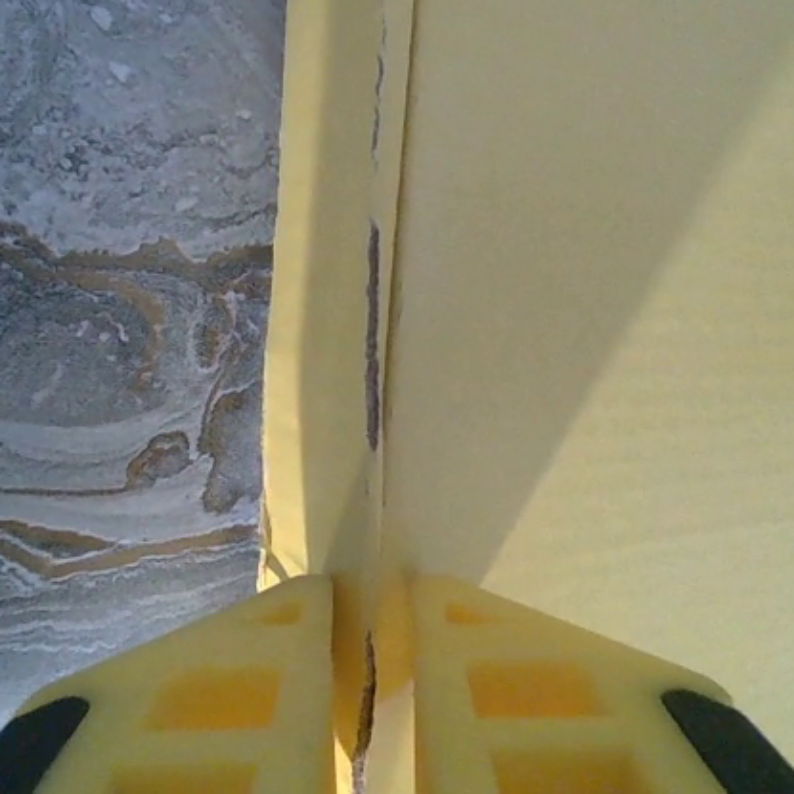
1. The cardboard at (664,335): still ahead of the fingertips after they advance 5 centimeters in the direction they face? (yes/no)
no
2. Determine the left-right offset of the cardboard at (664,335) from the fingertips.
right 4.2 centimeters
3. In the tool frame, what's the up/down move from the current aim to the cardboard at (664,335)?
up 2.6 centimeters
